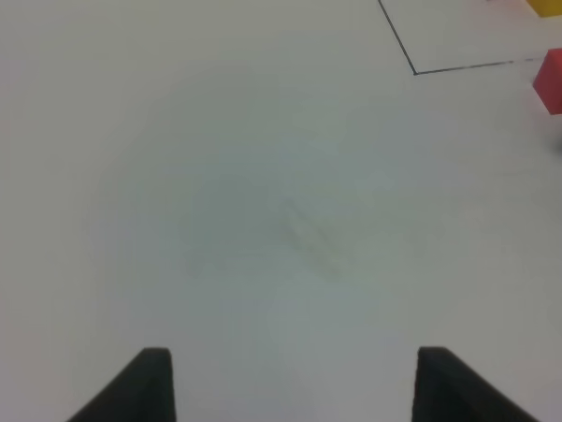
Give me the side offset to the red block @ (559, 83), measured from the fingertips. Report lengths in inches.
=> From here, 9.0 inches right.
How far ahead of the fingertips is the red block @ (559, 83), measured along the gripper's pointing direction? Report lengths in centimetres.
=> Looks like 38.1 centimetres.
